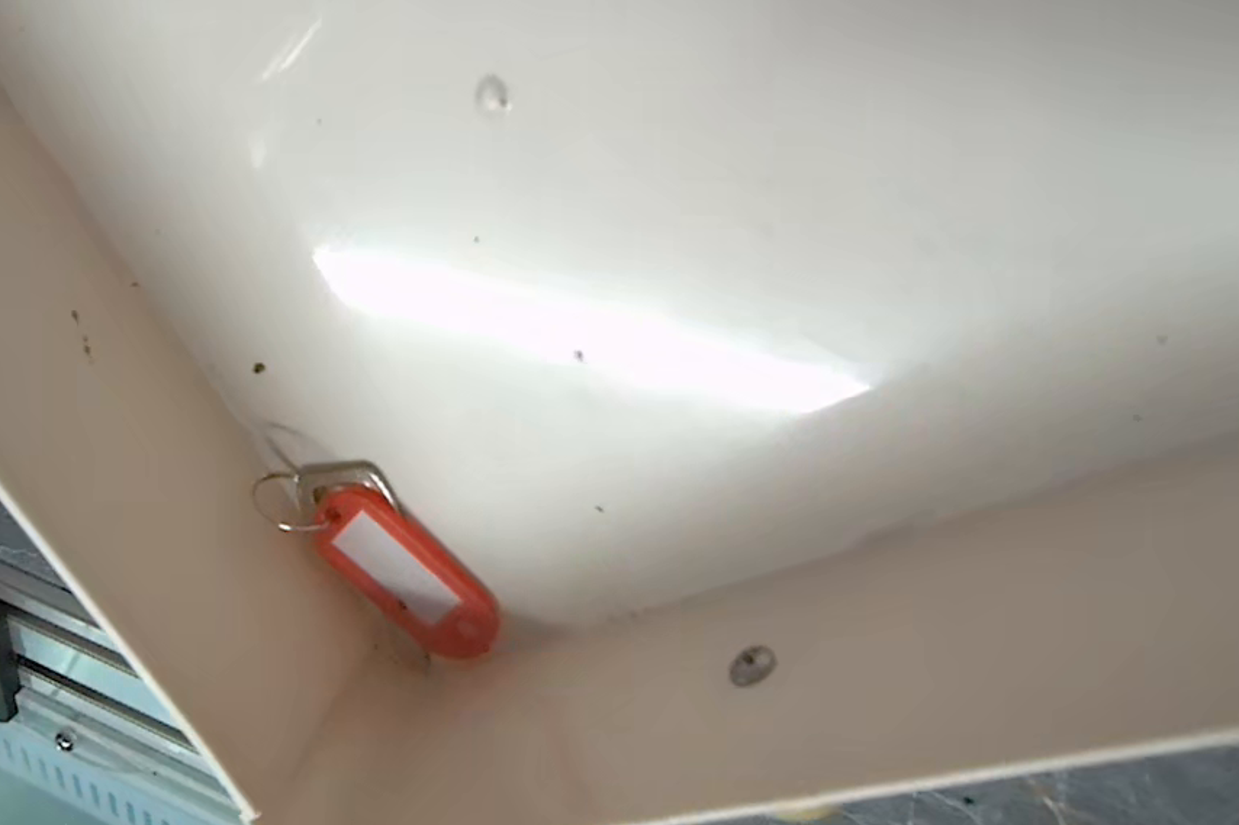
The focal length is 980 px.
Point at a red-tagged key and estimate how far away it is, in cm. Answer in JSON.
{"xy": [422, 589], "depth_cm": 22.0}
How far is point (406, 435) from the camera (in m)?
0.203
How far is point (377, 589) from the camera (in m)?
0.225
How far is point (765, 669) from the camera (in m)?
0.167
